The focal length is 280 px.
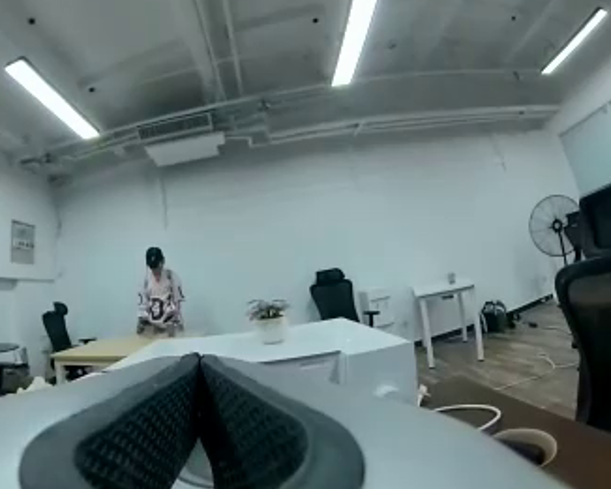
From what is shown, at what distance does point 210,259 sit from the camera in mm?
3446

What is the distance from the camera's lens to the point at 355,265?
11.882 ft

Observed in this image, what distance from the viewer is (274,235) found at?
3.573 m

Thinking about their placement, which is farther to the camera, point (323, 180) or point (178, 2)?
point (323, 180)

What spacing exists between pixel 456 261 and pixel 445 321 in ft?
2.500

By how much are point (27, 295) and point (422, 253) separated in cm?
515.8

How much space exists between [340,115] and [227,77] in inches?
62.79

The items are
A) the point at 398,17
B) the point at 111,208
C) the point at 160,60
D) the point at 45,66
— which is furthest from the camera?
the point at 111,208

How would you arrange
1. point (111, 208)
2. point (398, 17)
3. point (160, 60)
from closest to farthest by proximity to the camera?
point (160, 60)
point (398, 17)
point (111, 208)

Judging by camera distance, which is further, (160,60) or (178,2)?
(160,60)

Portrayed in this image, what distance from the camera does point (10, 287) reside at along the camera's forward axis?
2.195 m

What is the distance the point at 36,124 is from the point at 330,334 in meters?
3.926

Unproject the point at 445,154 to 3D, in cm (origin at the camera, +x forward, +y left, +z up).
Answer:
(397.2, -200.6, 119.8)

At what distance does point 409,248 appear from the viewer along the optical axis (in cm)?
372.2

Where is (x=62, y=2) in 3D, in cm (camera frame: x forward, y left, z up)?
(123.6, 177.1, 200.4)

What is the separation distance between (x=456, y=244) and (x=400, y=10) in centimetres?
286.9

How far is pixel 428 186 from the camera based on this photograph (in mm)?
3870

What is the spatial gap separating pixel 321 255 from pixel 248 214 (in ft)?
3.441

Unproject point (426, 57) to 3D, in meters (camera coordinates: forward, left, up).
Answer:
(3.669, -1.872, 2.537)

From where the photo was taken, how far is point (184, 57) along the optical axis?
2.432 meters

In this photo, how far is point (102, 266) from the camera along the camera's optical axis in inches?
127.28

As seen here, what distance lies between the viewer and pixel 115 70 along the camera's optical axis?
7.168 feet
